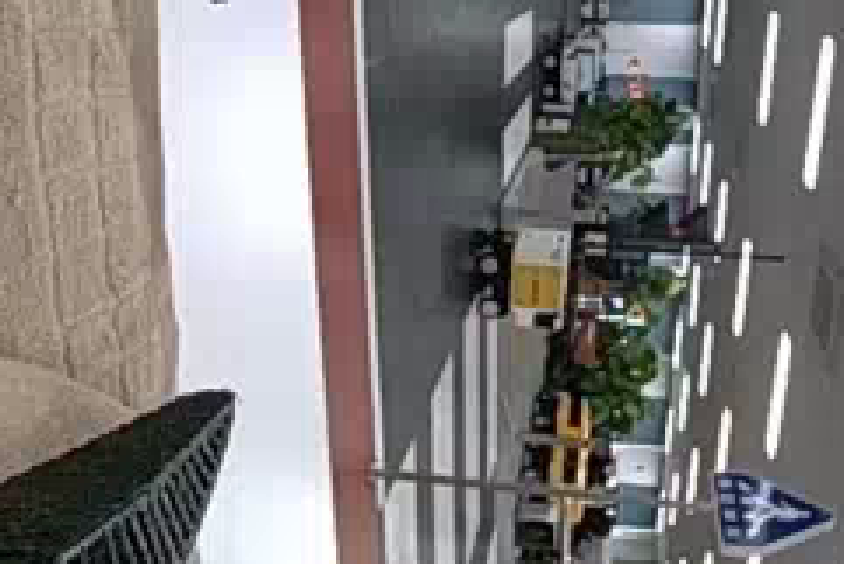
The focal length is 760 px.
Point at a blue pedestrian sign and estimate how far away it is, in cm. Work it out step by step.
Pixel: (768, 520)
Edge pixels: (719, 514), (831, 514)
Span in pixels = 831 - 719 = 112 px
True span ~ 48.2 cm
Distance = focal length * true span / span in pixels = 760 * 48.2 / 112 = 327.1 cm
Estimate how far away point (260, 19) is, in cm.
46.2
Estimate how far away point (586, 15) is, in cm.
1378.2
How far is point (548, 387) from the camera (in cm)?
1080.3
